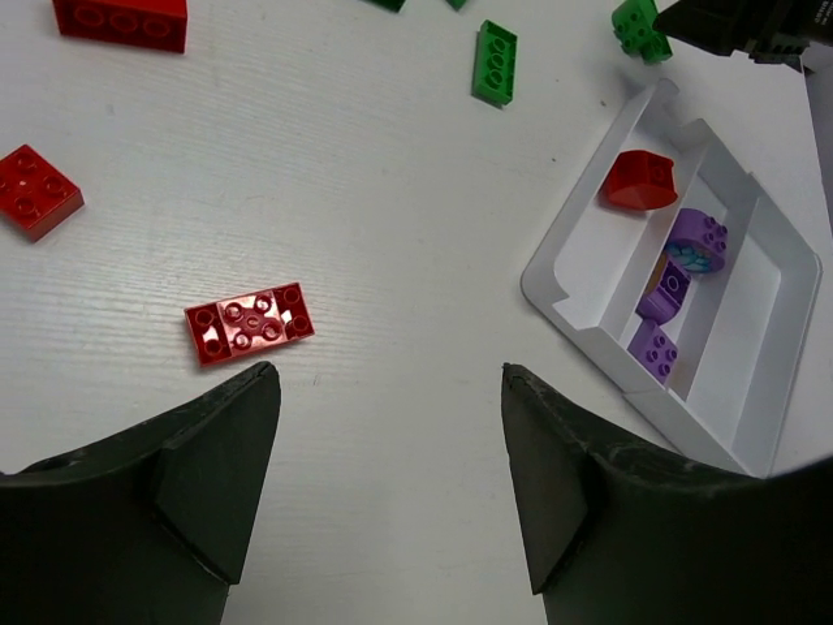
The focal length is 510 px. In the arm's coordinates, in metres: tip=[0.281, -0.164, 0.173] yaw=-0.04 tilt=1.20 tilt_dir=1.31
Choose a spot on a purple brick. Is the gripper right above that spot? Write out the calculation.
Purple brick: at (652, 348)
Going straight down, the gripper lands at: (261, 411)
Error right in the picture ≈ 0.296 m
Error up in the picture ≈ 0.059 m
Picture right, in the arm's axes = (cos(yaw), sin(yaw)) = (cos(-0.04), sin(-0.04)) = (0.999, -0.040)
Picture up, in the arm's axes = (-sin(yaw), cos(yaw)) = (0.040, 0.999)
Move = error right * picture right + error up * picture up = 0.296 * (0.999, -0.040) + 0.059 * (0.040, 0.999) = (0.298, 0.047) m
Goal = tip + move = (0.281, -0.164) + (0.298, 0.047) = (0.579, -0.117) m
Distance to move = sqrt(0.298^2 + 0.047^2) = 0.302 m
Lined up (within 0.02 m)? 0.302 >= 0.02, so no
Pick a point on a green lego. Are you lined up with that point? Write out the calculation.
Green lego: at (496, 42)
Going straight down, the gripper lands at: (261, 411)
Error right in the picture ≈ 0.160 m
Error up in the picture ≈ 0.302 m
Picture right, in the arm's axes = (cos(yaw), sin(yaw)) = (cos(-0.04), sin(-0.04)) = (0.999, -0.040)
Picture up, in the arm's axes = (-sin(yaw), cos(yaw)) = (0.040, 0.999)
Move = error right * picture right + error up * picture up = 0.160 * (0.999, -0.040) + 0.302 * (0.040, 0.999) = (0.172, 0.295) m
Goal = tip + move = (0.281, -0.164) + (0.172, 0.295) = (0.453, 0.131) m
Distance to move = sqrt(0.172^2 + 0.295^2) = 0.341 m
Lined up (within 0.02 m)? 0.341 >= 0.02, so no
